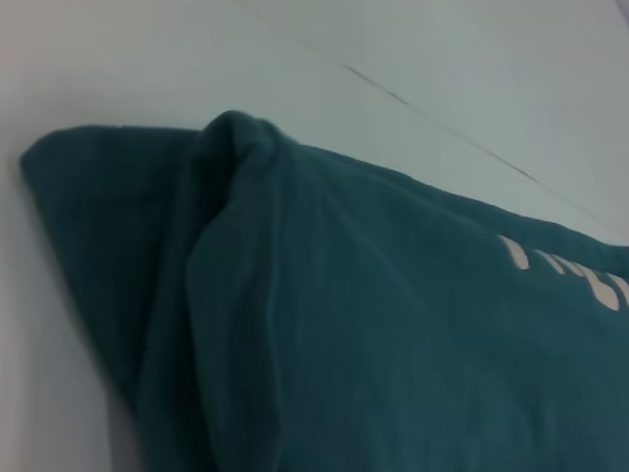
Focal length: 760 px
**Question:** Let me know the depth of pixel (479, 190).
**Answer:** ~39.9 centimeters

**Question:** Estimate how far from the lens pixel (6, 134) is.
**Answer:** ~19.7 centimeters

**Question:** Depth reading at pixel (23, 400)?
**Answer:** ~16.4 centimeters

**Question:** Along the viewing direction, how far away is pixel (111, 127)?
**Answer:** ~21.6 centimeters

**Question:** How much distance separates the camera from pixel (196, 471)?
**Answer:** ~18.3 centimeters

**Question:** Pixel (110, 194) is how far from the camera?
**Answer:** ~20.4 centimeters

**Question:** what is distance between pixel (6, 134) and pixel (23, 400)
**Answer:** ~7.2 centimeters

